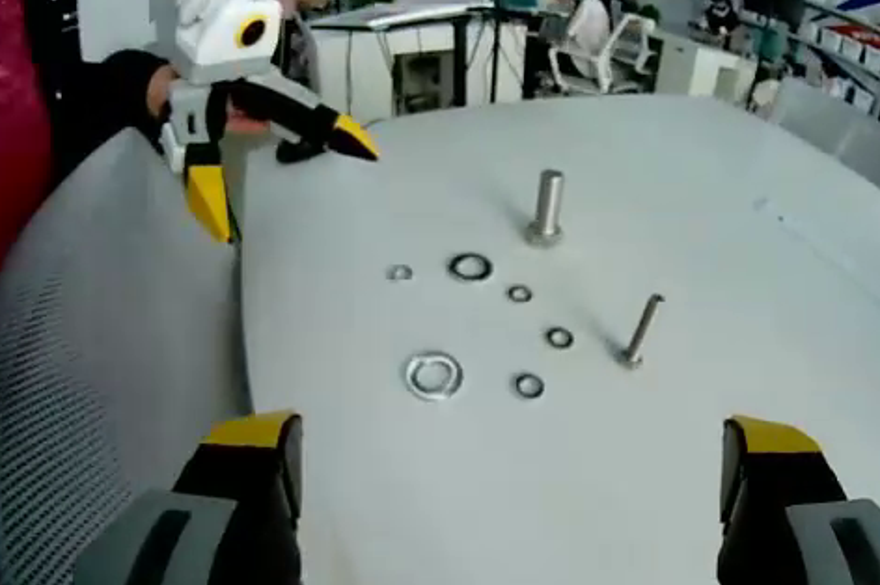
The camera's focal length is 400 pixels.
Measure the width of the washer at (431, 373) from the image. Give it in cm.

3.0 centimeters

